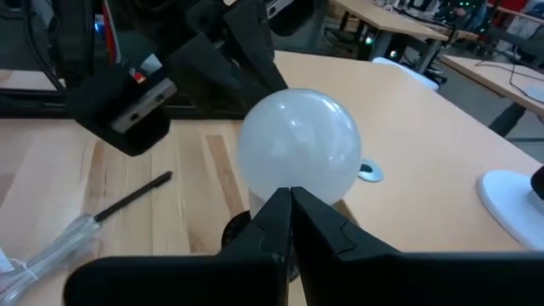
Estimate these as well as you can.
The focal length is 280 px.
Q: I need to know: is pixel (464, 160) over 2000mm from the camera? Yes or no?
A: no
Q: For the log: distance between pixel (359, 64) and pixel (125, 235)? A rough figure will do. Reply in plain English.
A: Looks like 1091mm.
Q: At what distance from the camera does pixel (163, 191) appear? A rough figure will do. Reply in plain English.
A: Depth: 430mm.
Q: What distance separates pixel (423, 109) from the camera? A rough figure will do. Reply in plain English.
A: I'd estimate 921mm.
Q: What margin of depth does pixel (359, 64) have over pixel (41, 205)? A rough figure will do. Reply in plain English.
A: It's 793mm farther away.
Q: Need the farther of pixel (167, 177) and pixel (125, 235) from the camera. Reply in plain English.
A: My answer is pixel (167, 177).
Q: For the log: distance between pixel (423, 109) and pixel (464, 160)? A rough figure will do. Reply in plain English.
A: I'd say 266mm.
